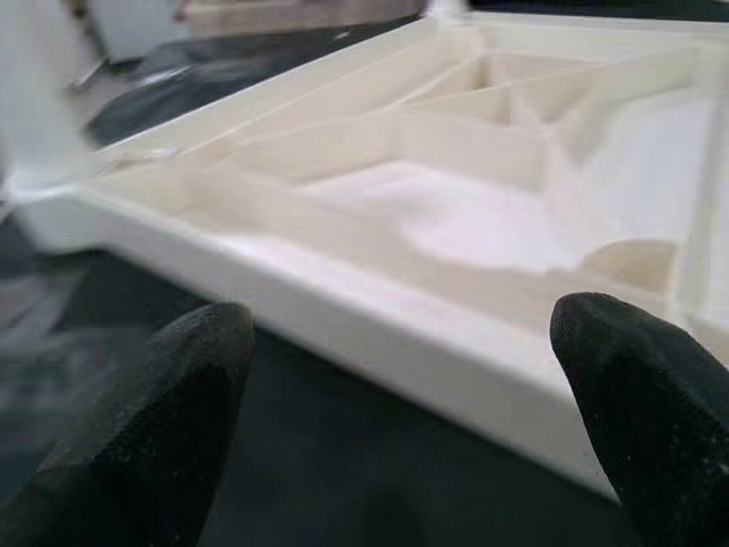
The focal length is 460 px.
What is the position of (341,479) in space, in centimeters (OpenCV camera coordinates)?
(-0.7, 6.8, 14.8)

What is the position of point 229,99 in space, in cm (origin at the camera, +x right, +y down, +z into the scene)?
(-8.0, -10.0, 27.8)

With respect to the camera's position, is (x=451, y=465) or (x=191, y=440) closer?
(x=191, y=440)

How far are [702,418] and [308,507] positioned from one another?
11.5 cm

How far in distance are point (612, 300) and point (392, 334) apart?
0.07 meters

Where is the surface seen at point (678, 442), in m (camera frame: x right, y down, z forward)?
(0.044, 0.025, 0.064)

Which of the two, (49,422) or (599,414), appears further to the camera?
(49,422)

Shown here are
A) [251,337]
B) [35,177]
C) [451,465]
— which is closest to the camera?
[251,337]

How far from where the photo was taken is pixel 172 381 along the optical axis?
0.07 meters

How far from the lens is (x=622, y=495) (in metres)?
0.08

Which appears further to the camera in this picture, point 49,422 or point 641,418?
point 49,422

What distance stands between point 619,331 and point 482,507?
8.6 cm

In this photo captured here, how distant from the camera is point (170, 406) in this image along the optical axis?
66 millimetres

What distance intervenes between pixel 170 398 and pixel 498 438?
11.7 cm

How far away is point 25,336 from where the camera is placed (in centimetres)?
21.8

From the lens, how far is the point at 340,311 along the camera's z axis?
0.16 m

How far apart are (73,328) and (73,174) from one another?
8.0cm

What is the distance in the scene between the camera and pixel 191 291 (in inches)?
8.35

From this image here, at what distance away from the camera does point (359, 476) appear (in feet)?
0.49

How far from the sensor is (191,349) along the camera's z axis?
2.96 inches

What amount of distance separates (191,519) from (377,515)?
3.35 inches

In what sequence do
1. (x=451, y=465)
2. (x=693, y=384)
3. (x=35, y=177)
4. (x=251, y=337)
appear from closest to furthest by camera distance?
(x=693, y=384)
(x=251, y=337)
(x=451, y=465)
(x=35, y=177)

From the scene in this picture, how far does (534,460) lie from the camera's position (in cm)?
14.5
